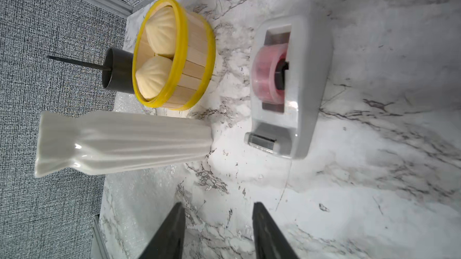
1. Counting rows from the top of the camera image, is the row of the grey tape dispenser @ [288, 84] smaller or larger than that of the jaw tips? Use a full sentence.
The row number is smaller for the grey tape dispenser @ [288, 84].
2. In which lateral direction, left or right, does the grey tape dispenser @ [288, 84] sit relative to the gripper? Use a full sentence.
Measured against the claw, the grey tape dispenser @ [288, 84] lies right.
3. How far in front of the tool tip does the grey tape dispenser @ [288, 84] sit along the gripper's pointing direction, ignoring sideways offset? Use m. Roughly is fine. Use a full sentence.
The forward offset of the grey tape dispenser @ [288, 84] from the gripper's fingertips along the gripper's pointing direction is 0.08 m.
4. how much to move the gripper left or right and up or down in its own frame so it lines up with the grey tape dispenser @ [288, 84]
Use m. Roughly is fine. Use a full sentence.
To center the grey tape dispenser @ [288, 84] on the tool axis, the gripper moves 0.06 m right and 0.04 m up.
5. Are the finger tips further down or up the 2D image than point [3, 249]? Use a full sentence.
In the 2D image, the finger tips appear further up.
